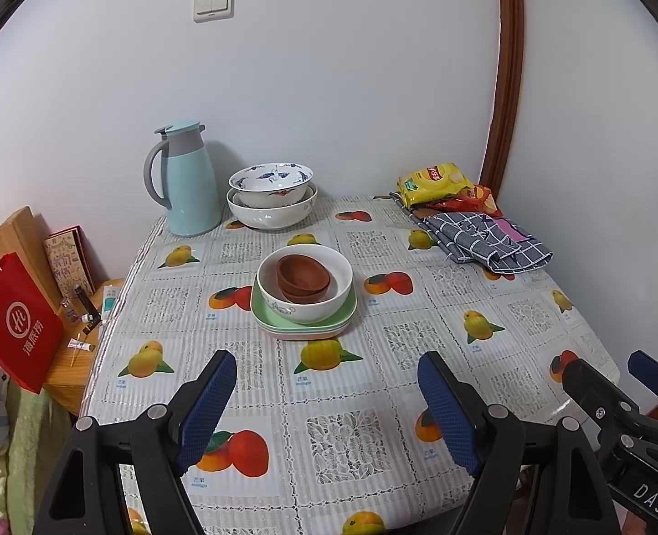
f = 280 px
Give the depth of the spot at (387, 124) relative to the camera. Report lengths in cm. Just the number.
65.5

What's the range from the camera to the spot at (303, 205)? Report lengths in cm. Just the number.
53.4

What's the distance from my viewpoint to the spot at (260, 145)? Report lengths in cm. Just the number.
61.9

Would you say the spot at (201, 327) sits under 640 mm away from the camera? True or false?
true

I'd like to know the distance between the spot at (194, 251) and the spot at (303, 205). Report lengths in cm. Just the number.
23.3

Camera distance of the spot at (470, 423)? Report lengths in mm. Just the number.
68

